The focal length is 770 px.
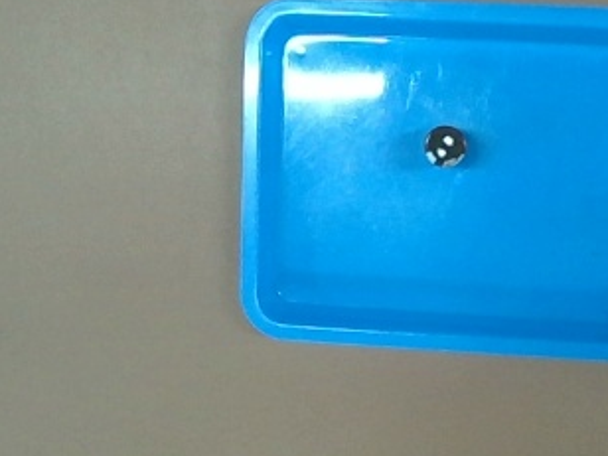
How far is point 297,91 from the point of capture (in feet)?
2.02

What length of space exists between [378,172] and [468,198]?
7.5cm

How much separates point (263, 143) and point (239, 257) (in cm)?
9.9

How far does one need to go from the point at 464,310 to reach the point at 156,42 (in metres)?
0.33

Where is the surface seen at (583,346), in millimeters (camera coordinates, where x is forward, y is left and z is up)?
(567, -215, -92)

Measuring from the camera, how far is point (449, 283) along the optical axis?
609 millimetres

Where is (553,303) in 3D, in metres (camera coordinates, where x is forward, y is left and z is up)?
(0.593, -0.200, -0.060)

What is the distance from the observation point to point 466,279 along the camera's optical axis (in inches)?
23.82

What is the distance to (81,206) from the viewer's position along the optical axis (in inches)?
26.11

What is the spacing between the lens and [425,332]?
0.59 m

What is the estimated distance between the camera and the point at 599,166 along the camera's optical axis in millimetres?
573

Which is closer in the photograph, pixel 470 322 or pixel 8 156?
pixel 470 322

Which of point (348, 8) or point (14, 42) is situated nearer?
point (348, 8)

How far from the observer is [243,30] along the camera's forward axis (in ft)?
2.03

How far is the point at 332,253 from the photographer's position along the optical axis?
2.051 feet

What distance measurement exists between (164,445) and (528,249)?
350mm

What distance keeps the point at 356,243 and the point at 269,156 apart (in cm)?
9.8

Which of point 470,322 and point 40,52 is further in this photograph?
point 40,52

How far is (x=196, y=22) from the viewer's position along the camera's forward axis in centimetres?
62.6

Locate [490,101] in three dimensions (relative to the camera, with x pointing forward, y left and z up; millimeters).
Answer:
(585, -146, 99)

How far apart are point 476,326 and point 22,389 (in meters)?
0.39
